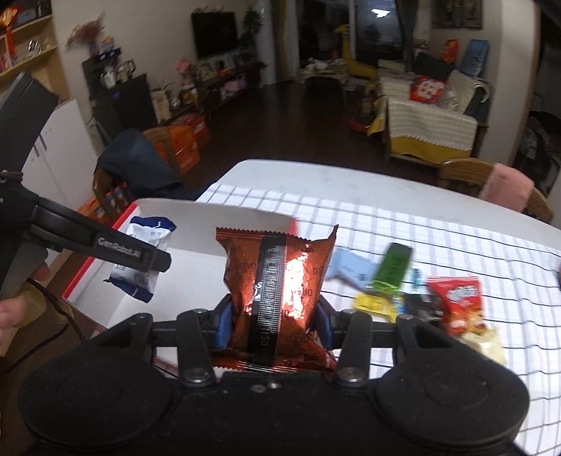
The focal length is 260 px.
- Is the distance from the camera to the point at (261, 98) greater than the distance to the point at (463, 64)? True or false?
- true
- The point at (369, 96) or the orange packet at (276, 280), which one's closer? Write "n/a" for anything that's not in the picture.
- the orange packet at (276, 280)
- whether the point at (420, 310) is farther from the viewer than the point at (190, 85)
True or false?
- false
